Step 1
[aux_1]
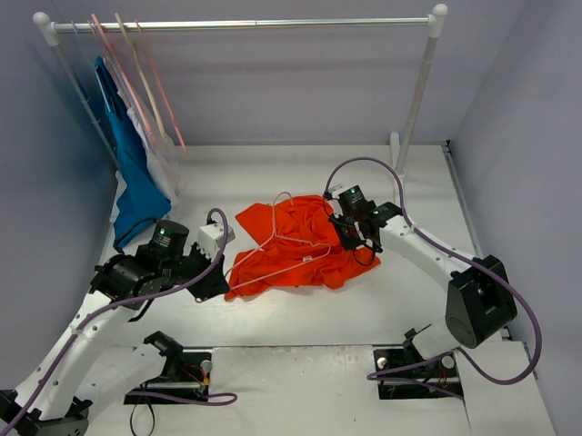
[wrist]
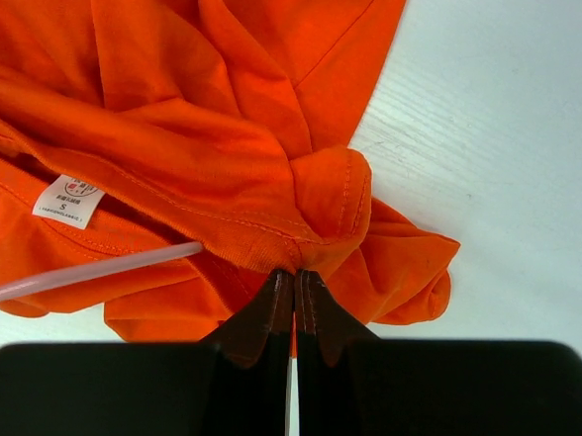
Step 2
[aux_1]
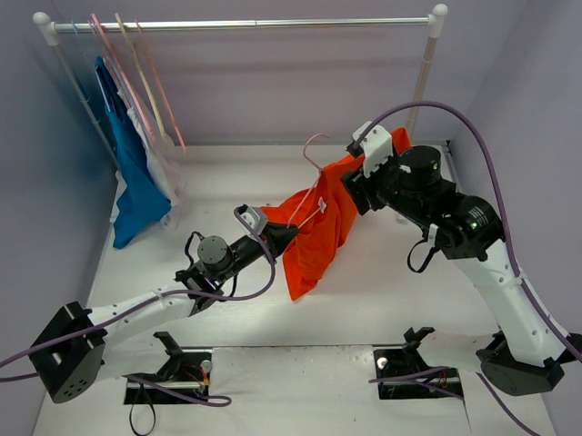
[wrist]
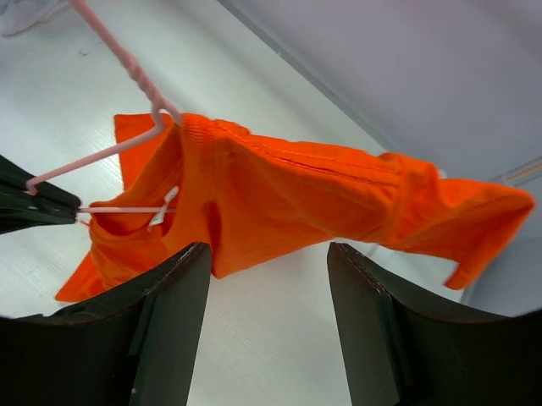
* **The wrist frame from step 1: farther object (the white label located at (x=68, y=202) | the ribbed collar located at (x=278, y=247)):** the white label
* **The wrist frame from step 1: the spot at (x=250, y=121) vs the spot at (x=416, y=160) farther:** the spot at (x=416, y=160)
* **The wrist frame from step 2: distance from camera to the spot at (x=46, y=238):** 0.463 metres
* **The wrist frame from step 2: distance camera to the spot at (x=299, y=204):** 0.179 metres
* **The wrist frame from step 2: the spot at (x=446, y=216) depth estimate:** 0.181 metres
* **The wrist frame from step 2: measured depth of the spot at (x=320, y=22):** 0.621 metres
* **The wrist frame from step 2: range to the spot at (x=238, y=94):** 0.630 metres
